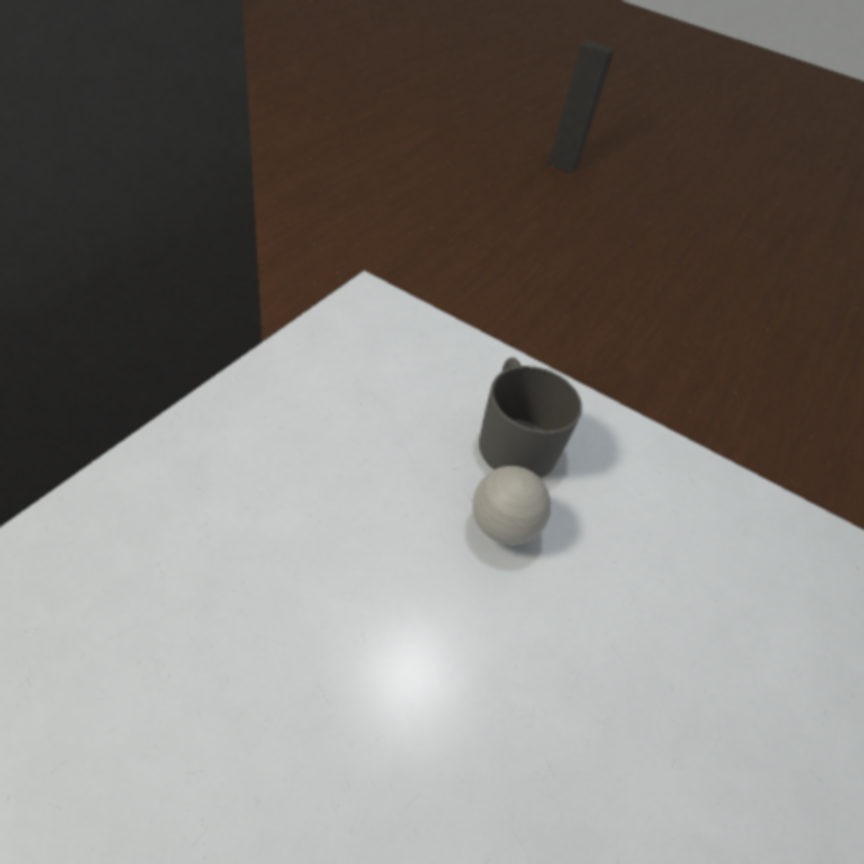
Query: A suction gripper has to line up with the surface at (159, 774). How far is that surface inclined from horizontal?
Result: 0 degrees.
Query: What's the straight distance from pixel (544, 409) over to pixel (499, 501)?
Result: 157 millimetres.
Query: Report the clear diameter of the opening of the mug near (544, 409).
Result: 80 millimetres.
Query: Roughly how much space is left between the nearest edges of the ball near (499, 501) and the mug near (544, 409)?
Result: 22 millimetres.
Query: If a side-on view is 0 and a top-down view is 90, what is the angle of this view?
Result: 47 degrees.
